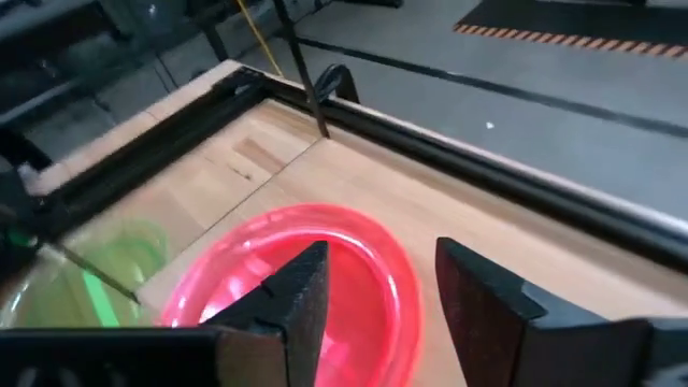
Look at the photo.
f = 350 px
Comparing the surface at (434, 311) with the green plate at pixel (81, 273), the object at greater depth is the green plate at pixel (81, 273).
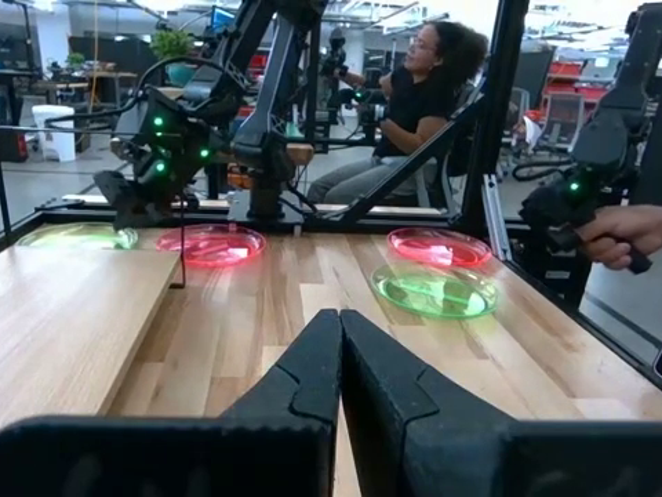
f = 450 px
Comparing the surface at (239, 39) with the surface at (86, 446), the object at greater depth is the surface at (239, 39).
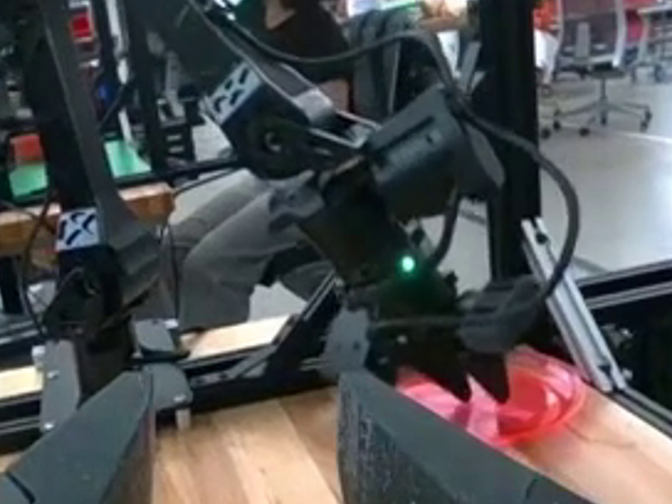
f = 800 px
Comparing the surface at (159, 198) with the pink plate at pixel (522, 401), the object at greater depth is the surface at (159, 198).
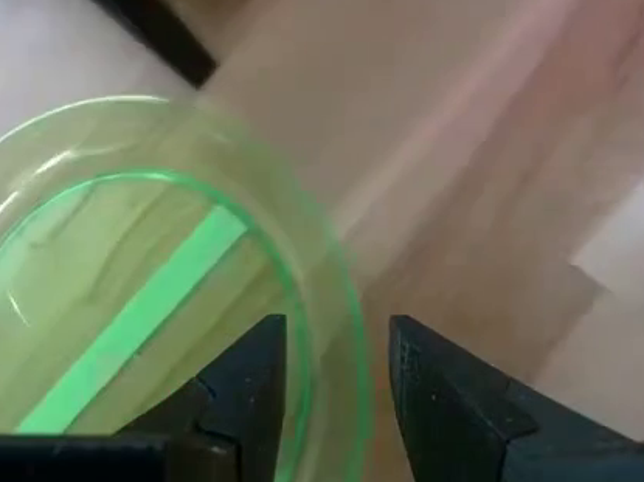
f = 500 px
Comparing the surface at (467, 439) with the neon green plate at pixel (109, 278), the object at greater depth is the neon green plate at pixel (109, 278).
